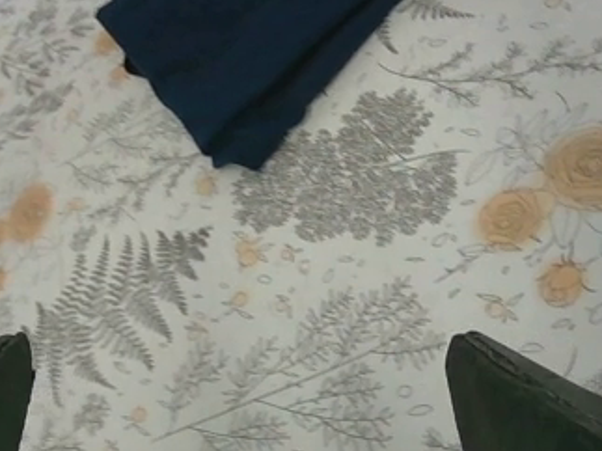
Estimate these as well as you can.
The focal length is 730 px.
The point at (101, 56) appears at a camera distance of 53.3 centimeters.
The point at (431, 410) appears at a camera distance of 32.9 centimeters.
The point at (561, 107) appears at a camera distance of 35.3 centimeters.
